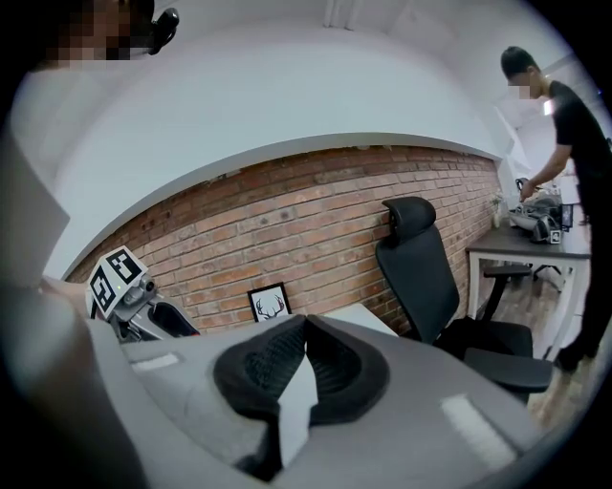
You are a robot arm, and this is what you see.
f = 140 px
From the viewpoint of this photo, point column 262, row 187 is 564 millimeters away.
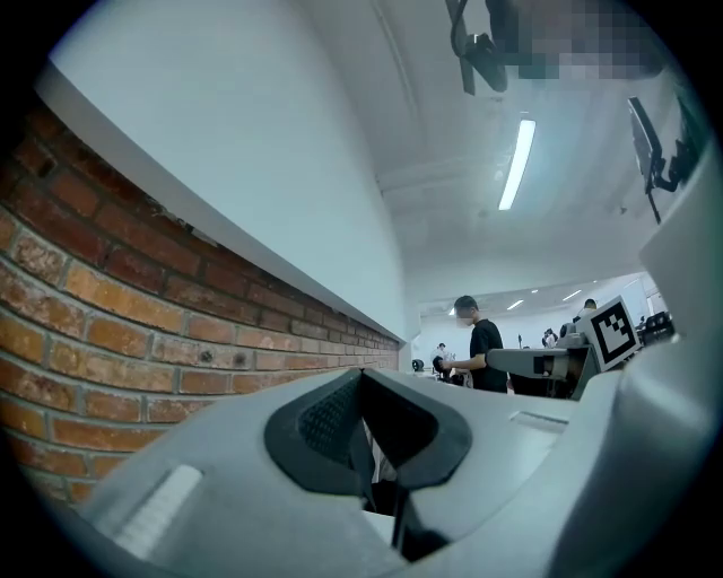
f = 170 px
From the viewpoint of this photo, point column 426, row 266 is 3033 millimeters away.
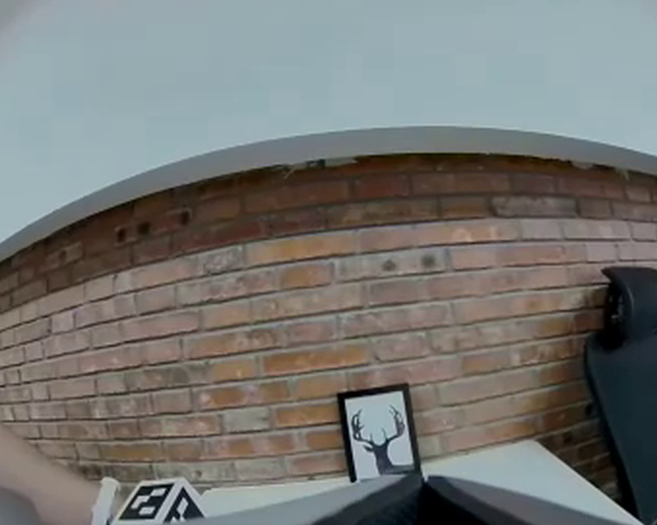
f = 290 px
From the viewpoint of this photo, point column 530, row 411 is 504 millimeters away.
